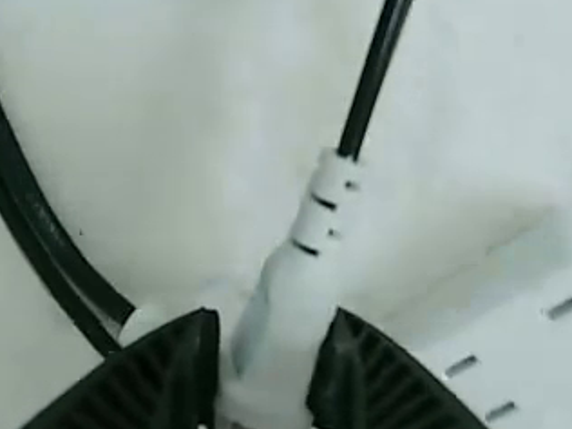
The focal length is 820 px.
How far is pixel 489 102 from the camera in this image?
0.502 feet

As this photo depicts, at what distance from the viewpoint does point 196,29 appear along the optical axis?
158mm

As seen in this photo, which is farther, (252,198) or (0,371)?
(0,371)

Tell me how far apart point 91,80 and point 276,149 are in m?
0.04

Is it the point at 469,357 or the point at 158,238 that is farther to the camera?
the point at 158,238

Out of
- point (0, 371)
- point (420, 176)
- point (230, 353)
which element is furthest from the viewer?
point (0, 371)

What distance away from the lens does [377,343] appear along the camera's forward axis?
12.2cm

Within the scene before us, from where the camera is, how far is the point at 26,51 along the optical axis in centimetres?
16.5

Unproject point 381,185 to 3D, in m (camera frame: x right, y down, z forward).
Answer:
(0.019, -0.006, 0.162)

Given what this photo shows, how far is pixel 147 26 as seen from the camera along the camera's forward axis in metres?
0.16

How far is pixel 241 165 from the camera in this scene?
16.5cm

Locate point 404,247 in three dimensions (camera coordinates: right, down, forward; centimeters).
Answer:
(2.4, 0.7, 16.5)

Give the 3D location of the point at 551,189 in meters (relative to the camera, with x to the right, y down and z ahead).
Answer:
(0.050, -0.005, 0.157)

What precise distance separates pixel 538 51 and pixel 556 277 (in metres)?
0.04

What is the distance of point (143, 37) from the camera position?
0.16 m

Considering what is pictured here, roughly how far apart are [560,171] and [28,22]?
0.11 metres

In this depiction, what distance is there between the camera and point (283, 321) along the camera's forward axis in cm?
12.6

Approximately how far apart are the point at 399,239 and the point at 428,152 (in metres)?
0.02

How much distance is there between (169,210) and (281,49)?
0.04 meters

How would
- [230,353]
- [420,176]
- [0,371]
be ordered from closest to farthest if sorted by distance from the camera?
[230,353], [420,176], [0,371]

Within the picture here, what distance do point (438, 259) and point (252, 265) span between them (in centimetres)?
3.8

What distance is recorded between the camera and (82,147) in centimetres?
17.0

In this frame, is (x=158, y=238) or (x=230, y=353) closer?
(x=230, y=353)
